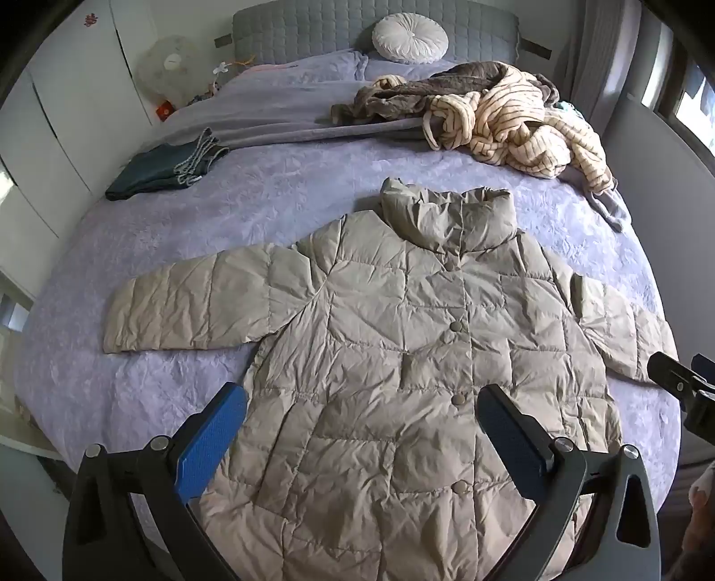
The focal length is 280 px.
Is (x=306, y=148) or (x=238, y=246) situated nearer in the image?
(x=238, y=246)

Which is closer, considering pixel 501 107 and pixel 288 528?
pixel 288 528

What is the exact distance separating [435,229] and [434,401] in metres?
0.25

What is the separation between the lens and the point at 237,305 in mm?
372

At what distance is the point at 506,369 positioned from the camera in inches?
12.08

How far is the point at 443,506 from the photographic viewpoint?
21.9cm

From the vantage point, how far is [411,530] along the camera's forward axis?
0.681ft

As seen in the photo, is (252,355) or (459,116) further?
(459,116)

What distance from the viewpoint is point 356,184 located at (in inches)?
20.39

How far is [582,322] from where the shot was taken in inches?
12.80

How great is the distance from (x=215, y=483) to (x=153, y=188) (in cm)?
75.3

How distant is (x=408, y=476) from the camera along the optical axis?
245mm

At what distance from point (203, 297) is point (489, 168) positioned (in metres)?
0.67

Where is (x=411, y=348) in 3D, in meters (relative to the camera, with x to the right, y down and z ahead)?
(0.067, 0.057, 0.342)

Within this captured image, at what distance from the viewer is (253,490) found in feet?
0.82

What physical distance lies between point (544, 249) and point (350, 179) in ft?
1.32

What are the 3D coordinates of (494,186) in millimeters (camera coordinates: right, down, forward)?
(299, -258, 512)

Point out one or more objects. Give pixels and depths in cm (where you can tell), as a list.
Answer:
- coat [401,358]: 33.3 cm
- bed [179,214]: 50.4 cm
- round pale cushion [408,38]
- folded dark garment [161,172]: 54.9 cm
- headboard [313,26]
